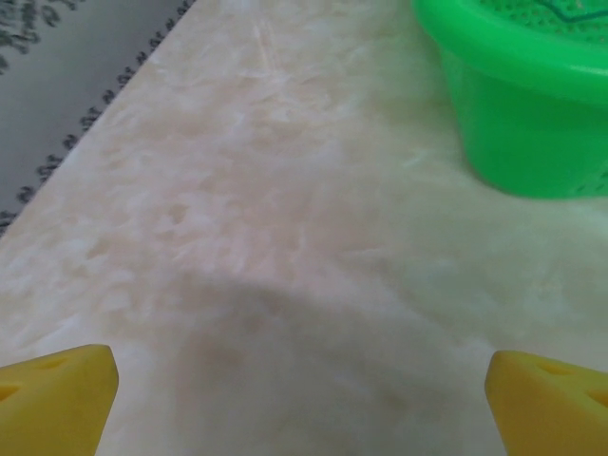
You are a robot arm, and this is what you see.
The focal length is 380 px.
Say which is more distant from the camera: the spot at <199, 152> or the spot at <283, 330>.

The spot at <199, 152>

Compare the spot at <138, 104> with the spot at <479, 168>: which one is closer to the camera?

The spot at <479, 168>

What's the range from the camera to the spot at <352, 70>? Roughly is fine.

25 cm

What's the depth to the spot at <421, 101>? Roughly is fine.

23 cm

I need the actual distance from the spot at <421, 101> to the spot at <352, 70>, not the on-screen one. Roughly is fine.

5 cm

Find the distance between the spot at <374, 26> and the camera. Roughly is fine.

27 cm

